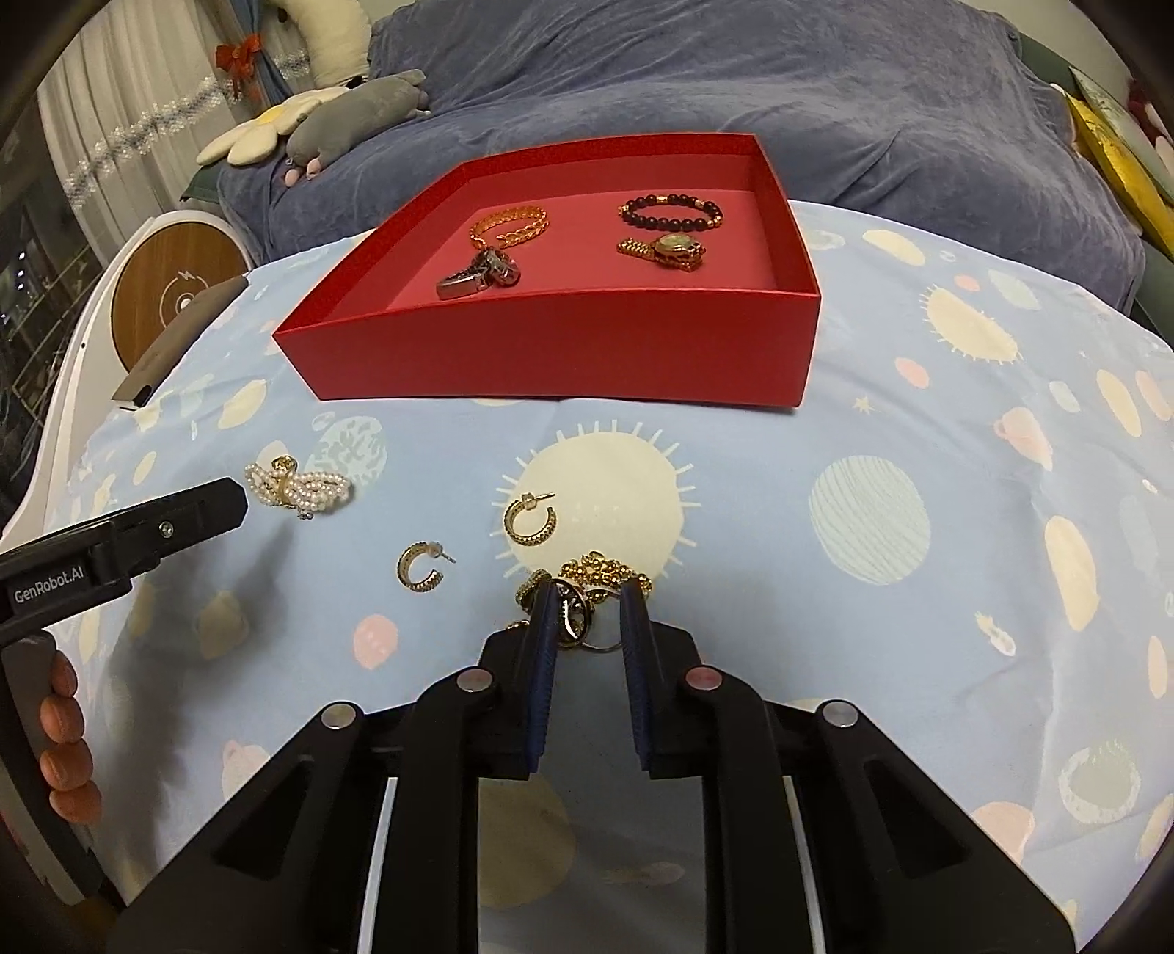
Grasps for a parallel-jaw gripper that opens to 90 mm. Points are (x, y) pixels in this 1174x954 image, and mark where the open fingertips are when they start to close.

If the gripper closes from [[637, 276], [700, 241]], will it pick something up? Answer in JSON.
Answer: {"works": true}

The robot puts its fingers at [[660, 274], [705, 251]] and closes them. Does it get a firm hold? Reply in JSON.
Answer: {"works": true}

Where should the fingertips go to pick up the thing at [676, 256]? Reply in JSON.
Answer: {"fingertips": [[637, 280], [701, 238]]}

